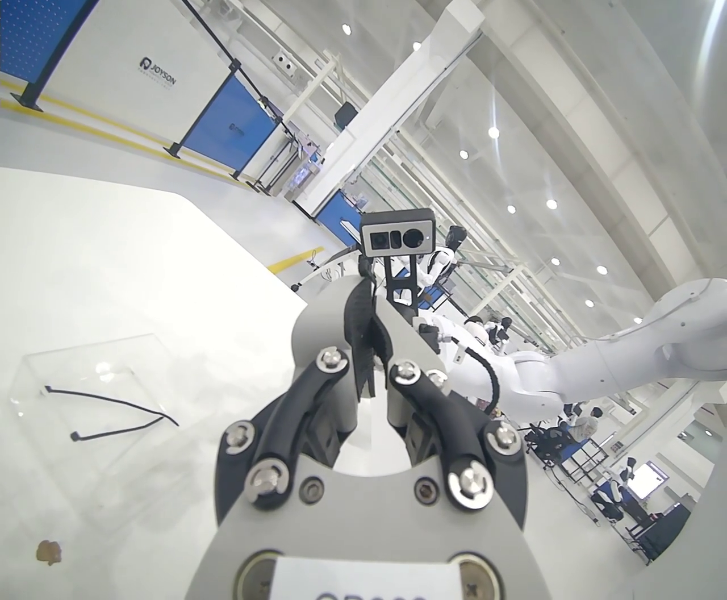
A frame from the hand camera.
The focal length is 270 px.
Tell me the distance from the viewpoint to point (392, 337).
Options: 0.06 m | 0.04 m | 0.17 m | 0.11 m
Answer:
0.11 m
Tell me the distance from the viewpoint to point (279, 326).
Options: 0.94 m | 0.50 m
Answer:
0.50 m
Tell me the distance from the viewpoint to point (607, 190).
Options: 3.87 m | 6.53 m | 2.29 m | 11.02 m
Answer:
3.87 m
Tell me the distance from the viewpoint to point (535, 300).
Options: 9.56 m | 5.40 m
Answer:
5.40 m
